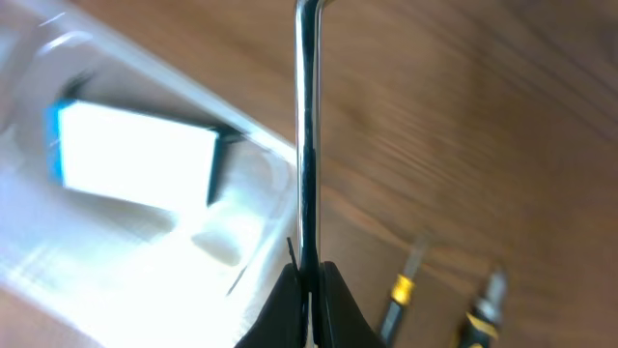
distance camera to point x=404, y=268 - 30.8 cm
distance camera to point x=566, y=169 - 29.5 cm
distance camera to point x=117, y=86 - 31.0 cm
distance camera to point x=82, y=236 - 32.1 cm
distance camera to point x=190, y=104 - 30.8 cm
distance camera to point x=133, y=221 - 31.8 cm
